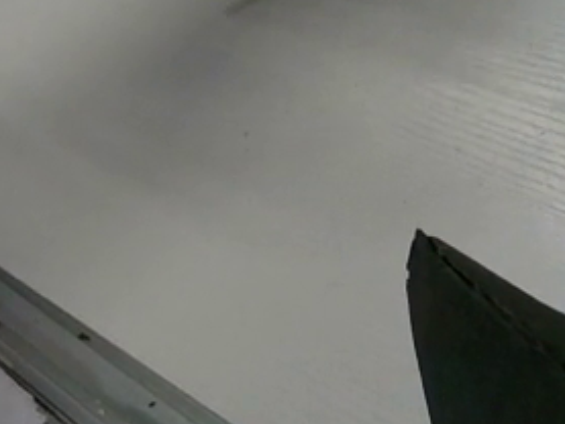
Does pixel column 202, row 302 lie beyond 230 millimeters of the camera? Yep
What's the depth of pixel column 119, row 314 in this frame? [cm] 43.9 centimeters
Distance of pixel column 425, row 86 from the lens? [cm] 38.7 centimeters
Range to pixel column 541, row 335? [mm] 98 millimeters
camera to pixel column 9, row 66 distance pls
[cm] 51.8 centimeters
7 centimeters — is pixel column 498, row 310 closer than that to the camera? Nope
